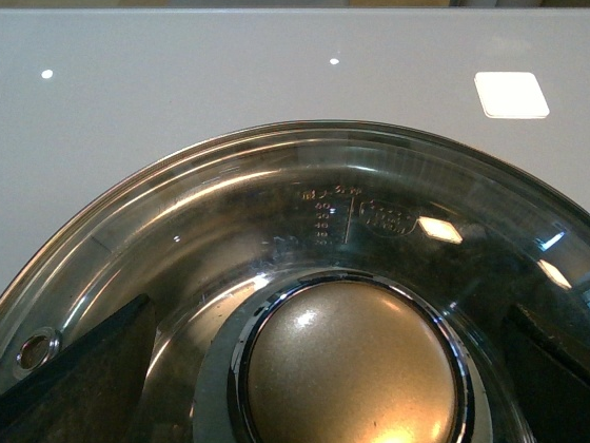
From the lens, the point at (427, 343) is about 3.3 in away.
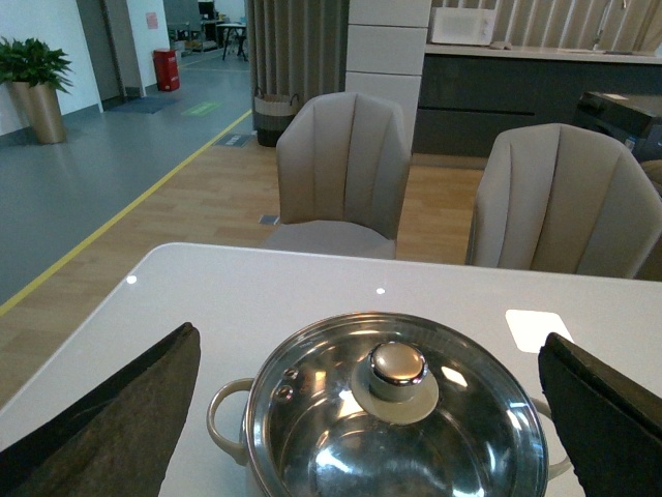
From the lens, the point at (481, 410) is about 15.0 in away.
